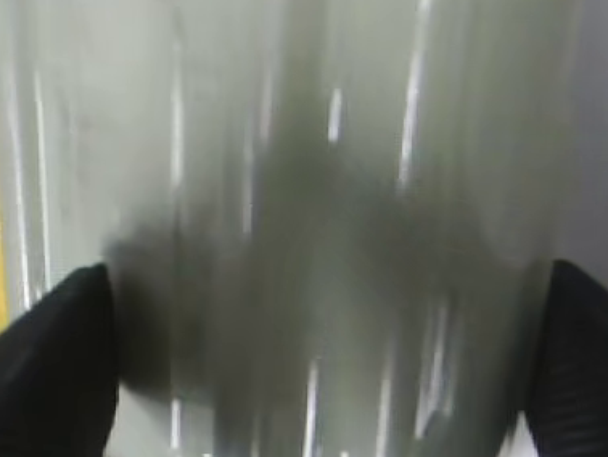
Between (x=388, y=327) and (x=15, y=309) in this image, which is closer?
(x=388, y=327)

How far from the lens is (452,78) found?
80 mm

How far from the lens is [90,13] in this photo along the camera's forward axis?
109mm

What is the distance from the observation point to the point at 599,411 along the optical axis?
94 mm

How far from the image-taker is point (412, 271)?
9.0cm

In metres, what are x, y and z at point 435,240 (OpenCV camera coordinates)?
(0.015, 0.001, 0.088)

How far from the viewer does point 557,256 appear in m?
0.132

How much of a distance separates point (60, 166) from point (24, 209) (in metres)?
0.015

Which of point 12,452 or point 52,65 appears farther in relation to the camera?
point 52,65

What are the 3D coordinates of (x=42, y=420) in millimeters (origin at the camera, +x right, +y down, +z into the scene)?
(-29, 21, 92)

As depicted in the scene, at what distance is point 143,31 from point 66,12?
0.66 inches

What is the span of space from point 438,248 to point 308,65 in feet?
0.083

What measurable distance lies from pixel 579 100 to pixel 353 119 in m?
0.051

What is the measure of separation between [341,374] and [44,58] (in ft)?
0.213

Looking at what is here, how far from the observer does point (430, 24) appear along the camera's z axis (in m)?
0.079

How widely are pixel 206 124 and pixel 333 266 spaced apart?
0.95 inches

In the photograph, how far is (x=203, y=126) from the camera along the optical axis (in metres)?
0.099

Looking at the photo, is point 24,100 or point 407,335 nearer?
point 407,335

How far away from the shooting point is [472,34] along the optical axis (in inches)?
3.08

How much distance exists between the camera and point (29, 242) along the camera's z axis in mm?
137

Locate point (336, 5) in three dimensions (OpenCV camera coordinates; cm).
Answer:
(0.4, -2.4, 8.4)
